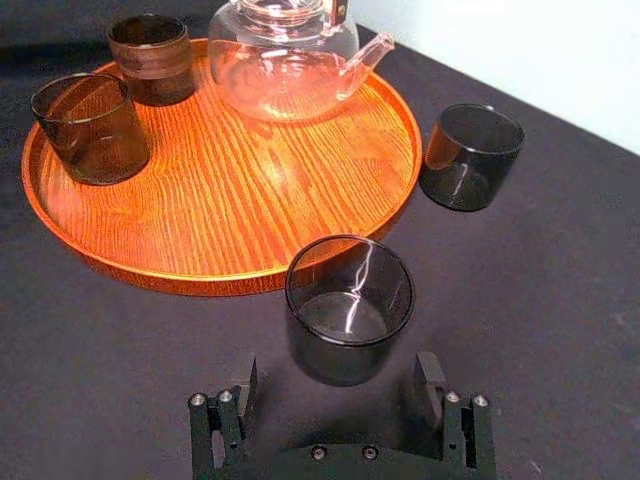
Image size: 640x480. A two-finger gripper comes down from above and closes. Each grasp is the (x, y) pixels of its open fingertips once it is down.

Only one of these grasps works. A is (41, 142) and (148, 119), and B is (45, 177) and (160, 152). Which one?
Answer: A

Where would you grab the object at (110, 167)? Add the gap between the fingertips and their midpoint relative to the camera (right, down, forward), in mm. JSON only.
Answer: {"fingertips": [[35, 147], [151, 115]], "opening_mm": 87, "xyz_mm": [-177, -91, 306]}

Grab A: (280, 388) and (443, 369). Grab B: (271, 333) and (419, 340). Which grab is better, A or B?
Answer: B

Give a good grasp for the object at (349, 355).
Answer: [[268, 296], [424, 329]]

